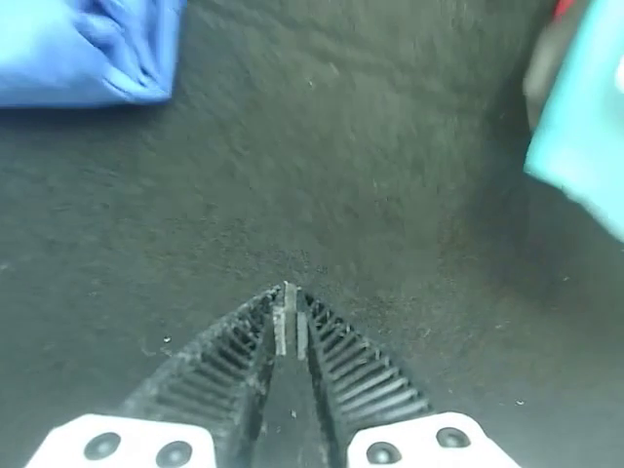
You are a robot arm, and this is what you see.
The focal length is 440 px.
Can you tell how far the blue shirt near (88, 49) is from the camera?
approximately 169 millimeters
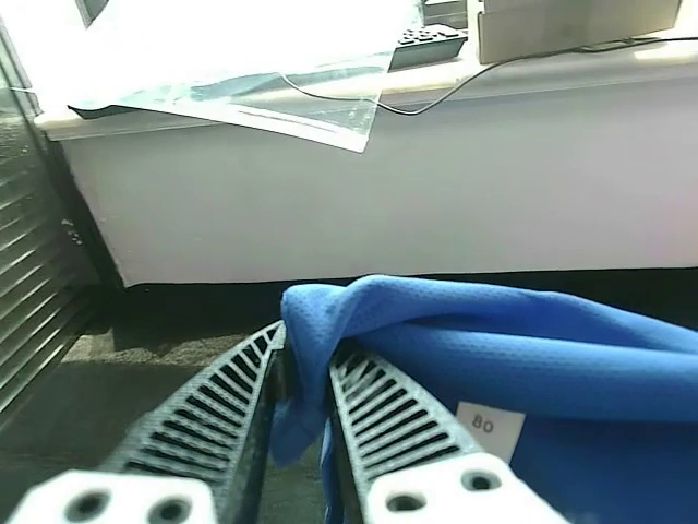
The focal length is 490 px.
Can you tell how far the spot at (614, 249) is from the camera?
approximately 596 millimeters
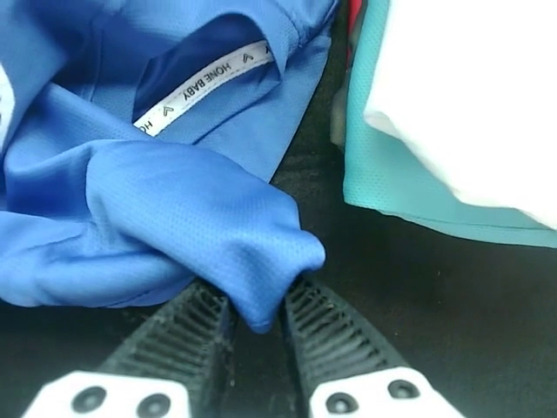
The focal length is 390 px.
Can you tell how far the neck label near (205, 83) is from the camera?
approximately 172 millimeters
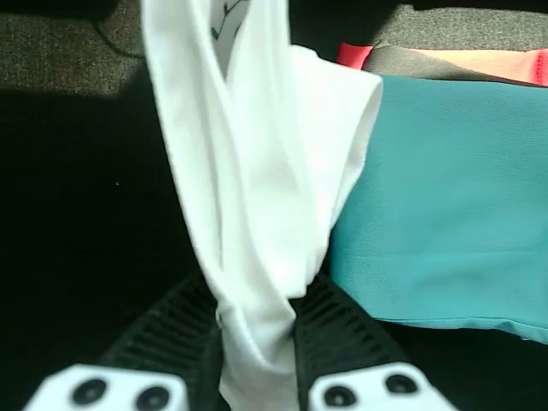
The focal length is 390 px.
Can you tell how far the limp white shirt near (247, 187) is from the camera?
approximately 115 millimeters
